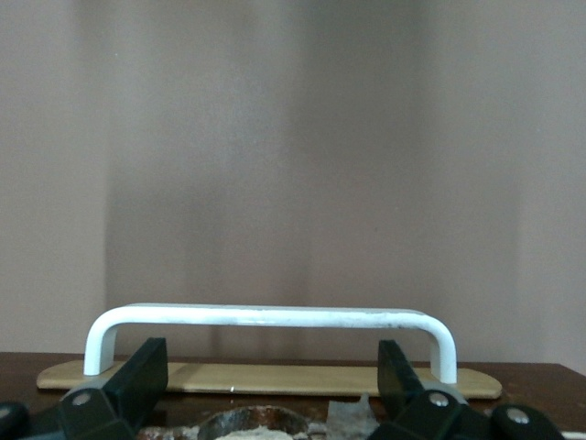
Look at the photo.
Q: fingers -> the handle at [101, 341]: lateral, vertical, depth? Answer in a sentence.
A: Reaching the handle at [101, 341] means the fingers travel 3.3 inches to the left, 0.2 inches up and 0.2 inches forward.
